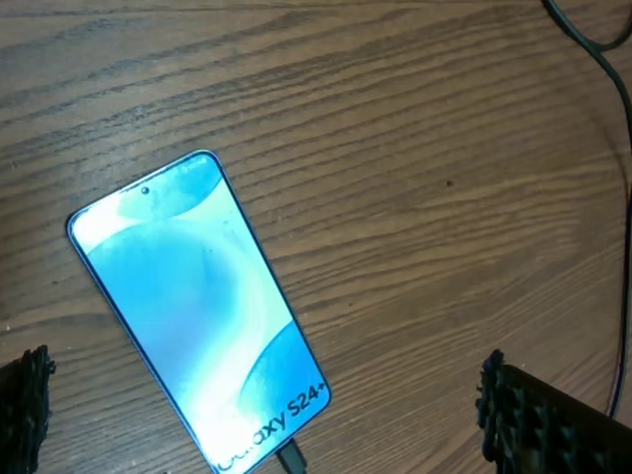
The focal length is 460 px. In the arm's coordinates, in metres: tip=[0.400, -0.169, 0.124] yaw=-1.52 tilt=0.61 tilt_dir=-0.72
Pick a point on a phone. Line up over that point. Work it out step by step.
Phone: pixel (163, 236)
Where the gripper would land: (144, 287)
Offset right in the picture ≈ 0.008 m
Offset up in the picture ≈ 0.024 m
Picture right, in the arm's axes = (cos(yaw), sin(yaw)) = (cos(-1.52), sin(-1.52)) = (0.051, -0.999)
Picture up, in the arm's axes = (-sin(yaw), cos(yaw)) = (0.999, 0.051)
Move = offset right · picture right + offset up · picture up = 0.008 · (0.051, -0.999) + 0.024 · (0.999, 0.051) = (0.024, -0.007) m
Target = tip + move = (0.400, -0.169) + (0.024, -0.007) = (0.424, -0.176) m
Length of the move = √(0.024² + (-0.007)²) = 0.025 m
Lined up to begin with (within 0.02 m)? 0.025 ≥ 0.02, so no
